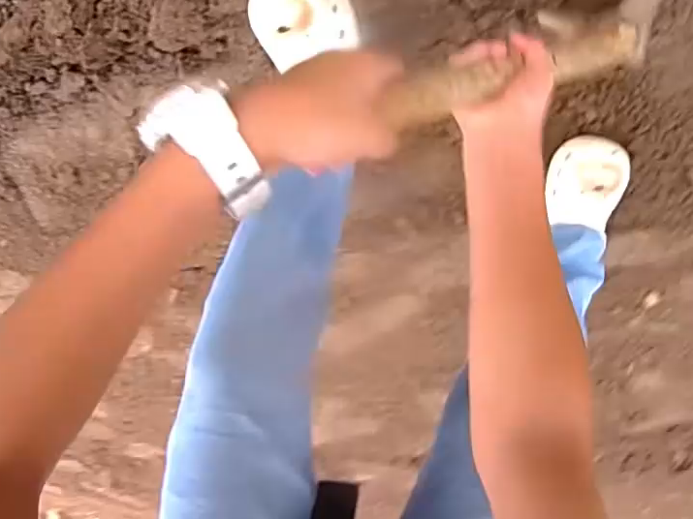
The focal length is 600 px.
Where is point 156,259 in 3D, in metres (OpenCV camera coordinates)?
(-0.080, 0.001, 0.243)

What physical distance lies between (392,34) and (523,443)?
0.535m

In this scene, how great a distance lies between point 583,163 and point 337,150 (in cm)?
58.2

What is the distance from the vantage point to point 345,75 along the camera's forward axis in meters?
0.259

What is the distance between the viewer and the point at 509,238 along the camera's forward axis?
1.161 feet

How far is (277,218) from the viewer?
1.533 feet

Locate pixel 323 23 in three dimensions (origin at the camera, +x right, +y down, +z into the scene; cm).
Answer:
(-2.7, -24.9, 59.9)

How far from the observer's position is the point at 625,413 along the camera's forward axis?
130.0cm

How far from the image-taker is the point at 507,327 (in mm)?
340

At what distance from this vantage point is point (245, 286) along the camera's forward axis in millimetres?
450

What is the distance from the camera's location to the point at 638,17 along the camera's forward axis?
57.4 cm

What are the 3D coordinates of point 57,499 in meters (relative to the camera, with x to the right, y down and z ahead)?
(-1.329, 1.119, 2.351)

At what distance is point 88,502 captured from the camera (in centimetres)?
228.4

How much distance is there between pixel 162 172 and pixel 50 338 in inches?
3.23

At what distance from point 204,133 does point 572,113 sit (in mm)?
630

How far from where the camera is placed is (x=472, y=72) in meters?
0.371
